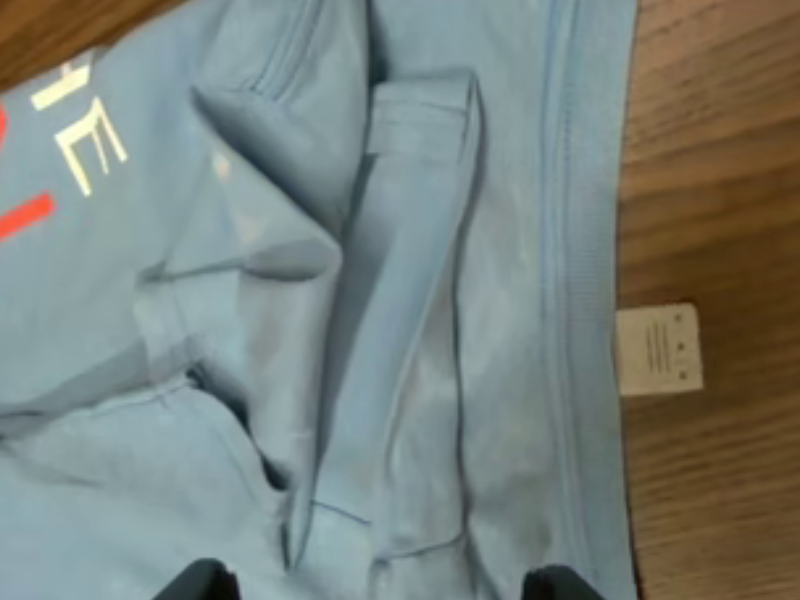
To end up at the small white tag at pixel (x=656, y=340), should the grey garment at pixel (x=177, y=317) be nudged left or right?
right

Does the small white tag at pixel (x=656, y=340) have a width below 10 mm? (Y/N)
N.

